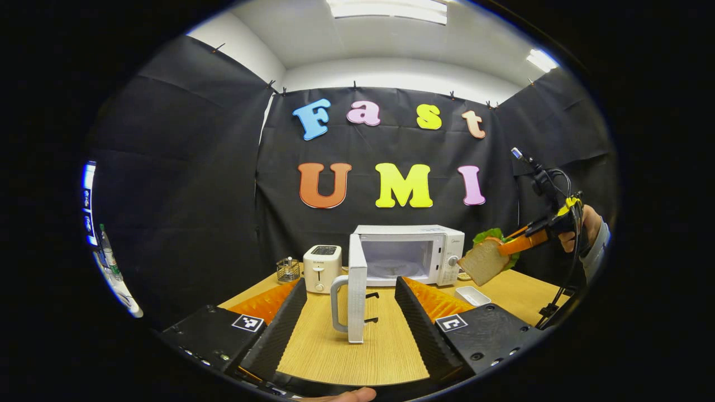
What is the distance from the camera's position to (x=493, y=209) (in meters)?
0.982

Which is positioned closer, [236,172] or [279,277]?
[279,277]

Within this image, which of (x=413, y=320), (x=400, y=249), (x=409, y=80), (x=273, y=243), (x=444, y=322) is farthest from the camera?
(x=409, y=80)

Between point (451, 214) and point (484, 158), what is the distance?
548 millimetres

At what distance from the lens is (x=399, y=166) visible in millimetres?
1066

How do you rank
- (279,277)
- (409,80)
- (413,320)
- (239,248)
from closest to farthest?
(413,320)
(279,277)
(239,248)
(409,80)

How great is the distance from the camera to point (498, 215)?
0.968m

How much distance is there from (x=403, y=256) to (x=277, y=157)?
969 millimetres

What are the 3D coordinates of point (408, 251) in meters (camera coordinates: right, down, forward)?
(0.223, 0.226, 0.703)

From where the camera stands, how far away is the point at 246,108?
0.840 meters

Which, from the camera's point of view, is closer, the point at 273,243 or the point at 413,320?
the point at 413,320

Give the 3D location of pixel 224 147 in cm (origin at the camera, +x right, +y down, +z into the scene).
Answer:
(-72.3, -35.9, 74.7)

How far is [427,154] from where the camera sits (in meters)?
1.065

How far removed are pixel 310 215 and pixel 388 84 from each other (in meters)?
1.300

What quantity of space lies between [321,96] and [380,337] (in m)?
1.545

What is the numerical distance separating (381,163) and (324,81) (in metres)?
0.971

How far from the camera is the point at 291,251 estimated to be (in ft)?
3.302

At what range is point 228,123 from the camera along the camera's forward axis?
74.2 cm

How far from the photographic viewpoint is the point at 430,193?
3.399 ft

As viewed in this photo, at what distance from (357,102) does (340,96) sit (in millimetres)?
153

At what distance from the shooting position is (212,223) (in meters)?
0.687

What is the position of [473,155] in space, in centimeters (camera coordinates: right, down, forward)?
(83.0, -39.0, 101.8)

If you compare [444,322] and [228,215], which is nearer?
[444,322]
